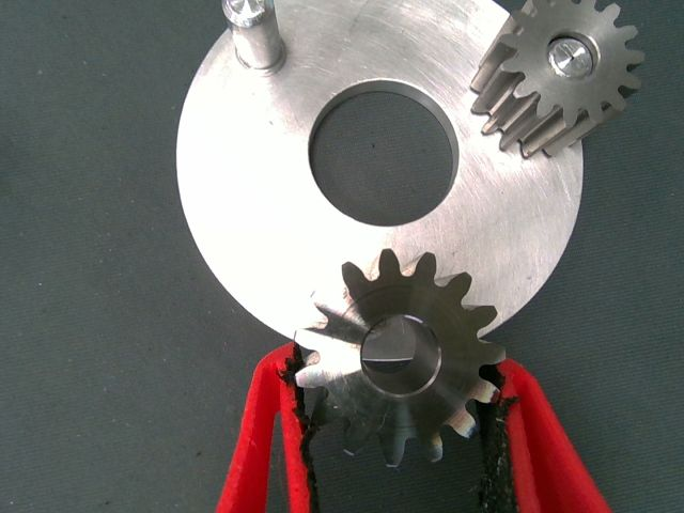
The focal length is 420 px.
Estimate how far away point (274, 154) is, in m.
0.134
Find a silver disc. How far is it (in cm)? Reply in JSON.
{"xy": [274, 241], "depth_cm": 13.2}
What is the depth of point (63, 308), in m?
0.132
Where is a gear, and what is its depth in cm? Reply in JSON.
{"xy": [398, 405], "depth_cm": 7.9}
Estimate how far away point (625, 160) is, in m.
0.145
